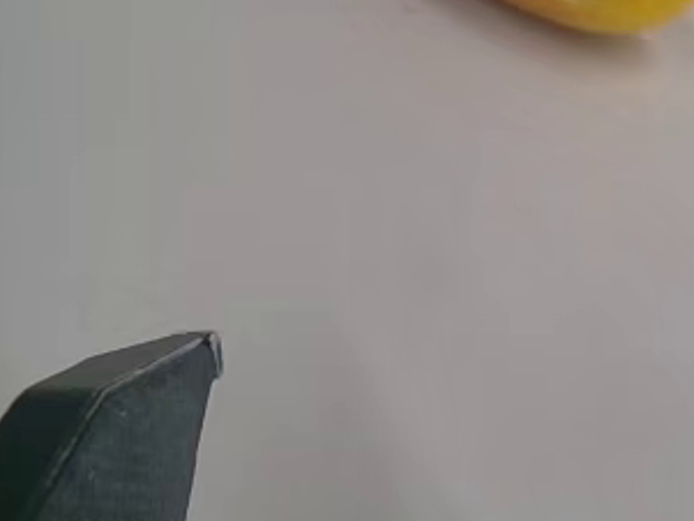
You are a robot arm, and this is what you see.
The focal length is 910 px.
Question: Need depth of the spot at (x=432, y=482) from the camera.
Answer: 0.154 m

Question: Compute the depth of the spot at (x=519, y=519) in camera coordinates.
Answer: 0.152 m

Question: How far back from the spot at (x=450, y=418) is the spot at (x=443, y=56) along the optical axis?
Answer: 0.077 m

